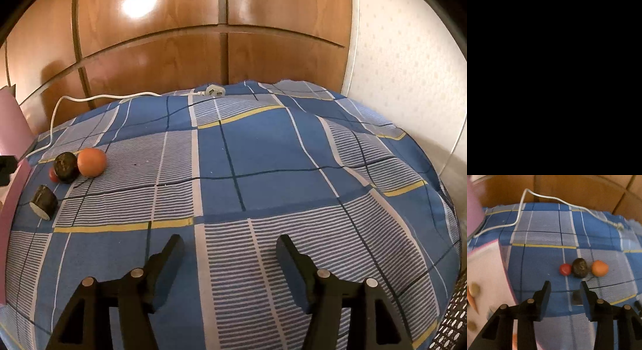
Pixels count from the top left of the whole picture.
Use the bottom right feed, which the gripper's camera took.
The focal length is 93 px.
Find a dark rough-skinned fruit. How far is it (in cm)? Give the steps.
Position in the image: (579, 268)
Opposite edges: (579, 257), (579, 278)
Size in pixels = 278 - 257 = 21 px
Actual size ≈ 4.2 cm
Depth = focal length × actual size / size in pixels = 93 × 4.2 / 21 = 18.6 cm
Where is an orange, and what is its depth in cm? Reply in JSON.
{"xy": [599, 268], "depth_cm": 19.2}
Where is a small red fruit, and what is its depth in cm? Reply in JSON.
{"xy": [565, 269], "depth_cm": 18.6}
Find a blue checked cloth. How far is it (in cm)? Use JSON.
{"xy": [539, 262], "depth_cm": 20.0}
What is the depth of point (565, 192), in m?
0.307
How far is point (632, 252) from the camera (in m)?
0.285
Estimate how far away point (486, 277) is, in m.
0.147
